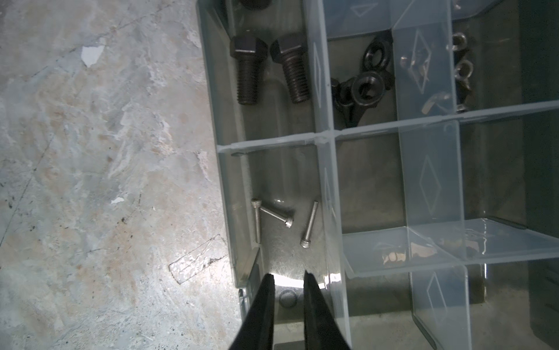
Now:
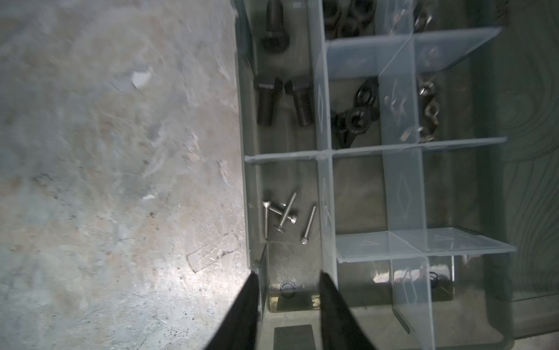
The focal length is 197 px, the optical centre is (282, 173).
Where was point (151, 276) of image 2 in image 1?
[130, 289]
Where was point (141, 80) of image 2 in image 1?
[92, 57]
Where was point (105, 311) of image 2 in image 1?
[83, 329]
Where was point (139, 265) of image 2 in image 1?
[115, 278]
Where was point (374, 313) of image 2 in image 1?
[390, 321]
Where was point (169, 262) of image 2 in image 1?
[149, 274]
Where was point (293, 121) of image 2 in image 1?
[284, 97]
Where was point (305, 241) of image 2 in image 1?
[306, 245]
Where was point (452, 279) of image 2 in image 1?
[484, 277]
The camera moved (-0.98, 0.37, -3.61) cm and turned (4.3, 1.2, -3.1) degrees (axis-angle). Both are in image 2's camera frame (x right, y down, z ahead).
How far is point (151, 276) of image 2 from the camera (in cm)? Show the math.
Match in image 1: (130, 289)
Lens distortion: small, but non-square pixels can throw off triangulation
Depth ~ 19.9 cm
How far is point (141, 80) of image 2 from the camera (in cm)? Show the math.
Match in image 1: (92, 57)
Lens distortion: small, but non-square pixels can throw off triangulation
Depth ~ 19.9 cm
